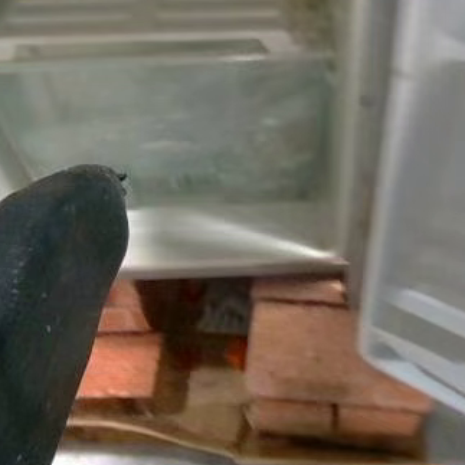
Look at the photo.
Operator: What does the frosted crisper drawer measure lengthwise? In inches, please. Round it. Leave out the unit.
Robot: 14
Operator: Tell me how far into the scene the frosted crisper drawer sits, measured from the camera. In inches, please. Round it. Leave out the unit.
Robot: 25
